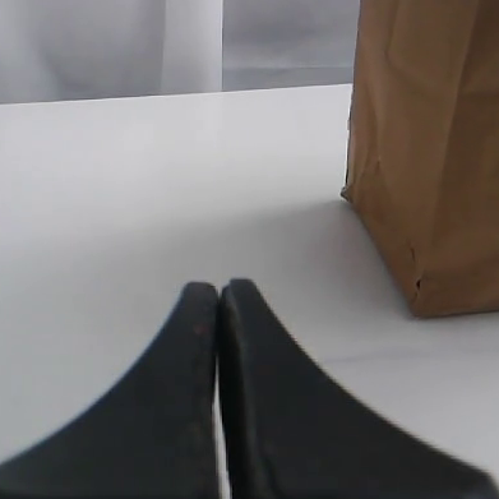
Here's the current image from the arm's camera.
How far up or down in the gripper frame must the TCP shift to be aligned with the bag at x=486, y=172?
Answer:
1.3 inches down.
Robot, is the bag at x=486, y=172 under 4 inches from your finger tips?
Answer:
No.
